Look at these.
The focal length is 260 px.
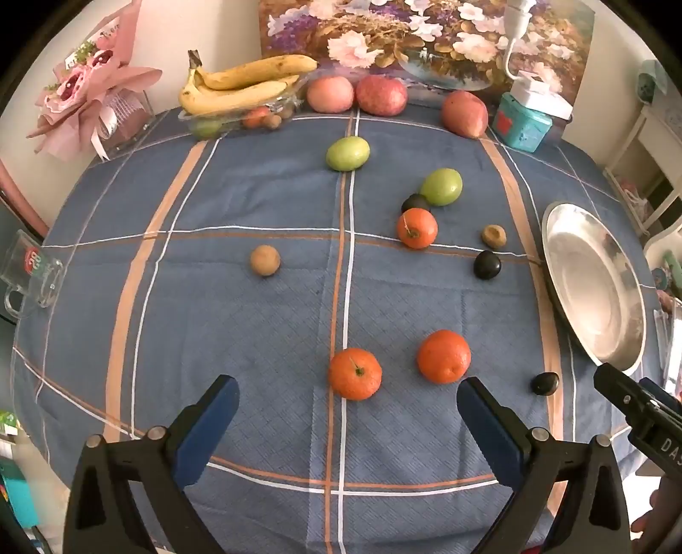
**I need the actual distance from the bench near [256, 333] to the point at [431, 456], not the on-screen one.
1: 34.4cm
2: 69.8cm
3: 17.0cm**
3

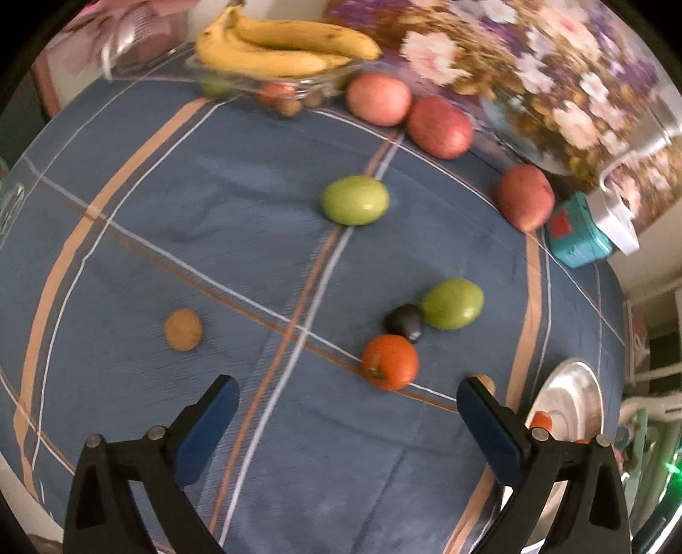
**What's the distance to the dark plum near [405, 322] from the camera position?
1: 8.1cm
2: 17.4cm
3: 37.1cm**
2

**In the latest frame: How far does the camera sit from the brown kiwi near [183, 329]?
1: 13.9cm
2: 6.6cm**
1

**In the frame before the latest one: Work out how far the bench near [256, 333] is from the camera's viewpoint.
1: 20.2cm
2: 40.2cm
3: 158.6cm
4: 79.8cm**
1

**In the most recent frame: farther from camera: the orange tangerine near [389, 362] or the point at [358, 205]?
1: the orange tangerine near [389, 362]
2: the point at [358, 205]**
2

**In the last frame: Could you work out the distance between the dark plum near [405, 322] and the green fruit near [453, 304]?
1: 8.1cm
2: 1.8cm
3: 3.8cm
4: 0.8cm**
3

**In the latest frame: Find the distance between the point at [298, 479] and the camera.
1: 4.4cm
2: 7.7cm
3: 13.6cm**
3

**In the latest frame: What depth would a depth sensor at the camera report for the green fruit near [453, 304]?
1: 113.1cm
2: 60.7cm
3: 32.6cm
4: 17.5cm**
4

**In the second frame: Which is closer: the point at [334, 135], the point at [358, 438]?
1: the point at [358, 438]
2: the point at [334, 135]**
1

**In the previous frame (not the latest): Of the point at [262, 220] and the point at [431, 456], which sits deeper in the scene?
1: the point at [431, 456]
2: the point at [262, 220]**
2

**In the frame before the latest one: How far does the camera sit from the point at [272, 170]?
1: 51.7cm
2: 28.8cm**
2

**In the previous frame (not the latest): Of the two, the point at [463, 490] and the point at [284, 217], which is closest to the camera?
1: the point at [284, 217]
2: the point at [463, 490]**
2

